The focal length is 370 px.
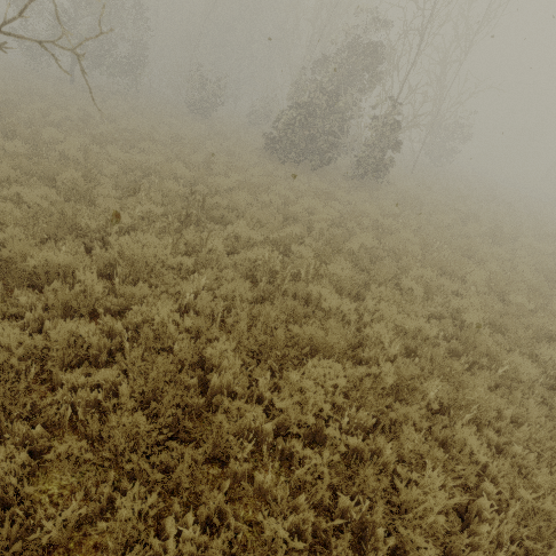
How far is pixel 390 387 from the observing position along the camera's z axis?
4.86 m

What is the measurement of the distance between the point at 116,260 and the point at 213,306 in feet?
6.60

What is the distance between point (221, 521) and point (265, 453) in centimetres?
77

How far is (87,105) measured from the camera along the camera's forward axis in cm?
1920

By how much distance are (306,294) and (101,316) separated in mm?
3526

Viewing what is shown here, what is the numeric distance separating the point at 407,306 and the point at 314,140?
538 inches

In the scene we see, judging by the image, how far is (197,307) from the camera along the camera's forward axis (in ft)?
17.5

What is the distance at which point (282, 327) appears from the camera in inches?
209

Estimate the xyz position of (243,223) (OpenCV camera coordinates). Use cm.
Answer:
(-85, -124, 870)

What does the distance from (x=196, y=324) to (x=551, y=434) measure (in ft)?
15.8

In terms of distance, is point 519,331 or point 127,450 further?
point 519,331

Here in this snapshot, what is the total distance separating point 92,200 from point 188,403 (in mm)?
6420

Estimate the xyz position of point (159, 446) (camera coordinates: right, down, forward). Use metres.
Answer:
(-1.24, 1.77, 3.61)

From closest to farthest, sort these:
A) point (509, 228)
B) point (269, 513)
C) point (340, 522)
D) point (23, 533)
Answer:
point (23, 533) → point (340, 522) → point (269, 513) → point (509, 228)

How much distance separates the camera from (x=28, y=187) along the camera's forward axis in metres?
7.83

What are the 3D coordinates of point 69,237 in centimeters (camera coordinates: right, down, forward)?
(-375, -71, 634)

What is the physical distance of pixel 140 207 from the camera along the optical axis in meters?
7.85

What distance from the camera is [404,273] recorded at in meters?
8.90

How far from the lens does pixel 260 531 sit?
315cm

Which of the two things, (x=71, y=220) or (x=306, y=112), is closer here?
(x=71, y=220)

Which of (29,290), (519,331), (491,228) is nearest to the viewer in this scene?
(29,290)

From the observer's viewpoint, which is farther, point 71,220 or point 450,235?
point 450,235
